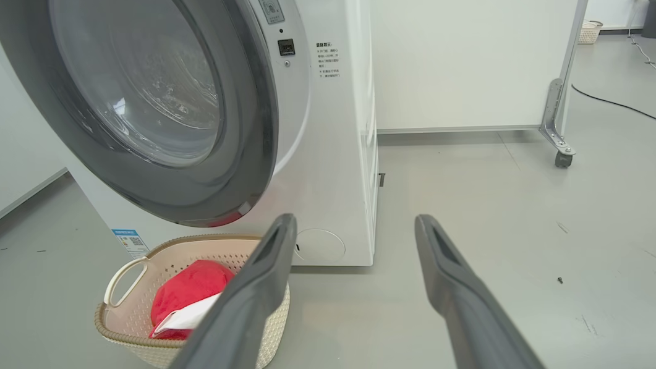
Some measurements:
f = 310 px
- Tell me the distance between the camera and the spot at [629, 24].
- 2.125 m
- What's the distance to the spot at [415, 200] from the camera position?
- 0.818 m
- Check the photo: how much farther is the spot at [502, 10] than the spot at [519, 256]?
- 0.182 m
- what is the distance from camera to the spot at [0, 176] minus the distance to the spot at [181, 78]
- 0.454 m
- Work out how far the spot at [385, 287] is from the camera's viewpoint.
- 0.588 m
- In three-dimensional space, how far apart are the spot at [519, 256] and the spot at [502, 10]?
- 0.640 m
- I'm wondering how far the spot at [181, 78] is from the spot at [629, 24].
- 3.147 m
